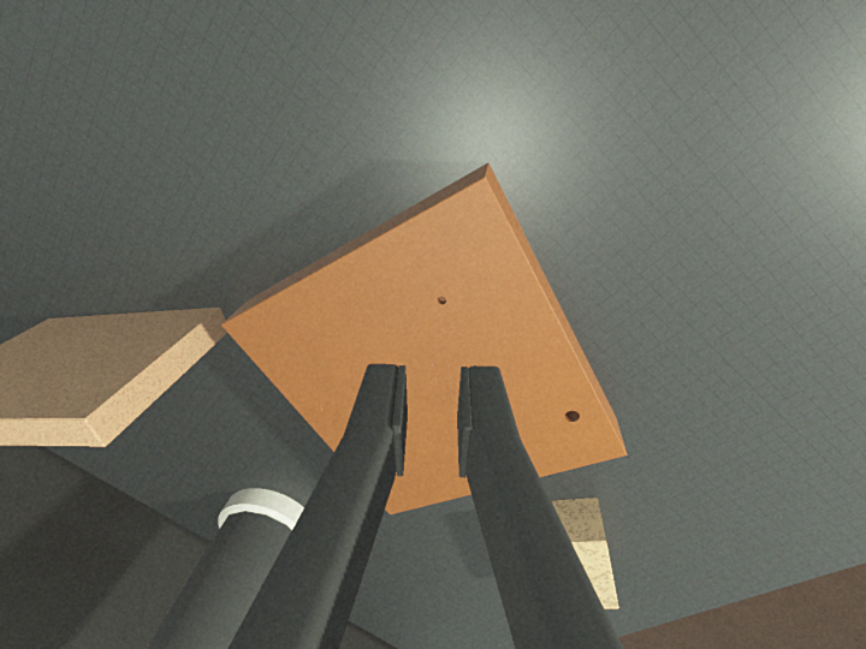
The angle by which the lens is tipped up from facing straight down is 32°.
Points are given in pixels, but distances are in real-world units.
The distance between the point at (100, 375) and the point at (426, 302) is 18.4 cm.
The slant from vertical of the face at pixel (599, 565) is 90°.
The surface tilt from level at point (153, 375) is 90°.
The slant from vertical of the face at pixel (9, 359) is 0°.
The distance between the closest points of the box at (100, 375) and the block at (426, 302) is 2.4 cm.
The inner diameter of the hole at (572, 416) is 0.9 cm.
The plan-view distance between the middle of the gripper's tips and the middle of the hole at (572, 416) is 13.3 cm.
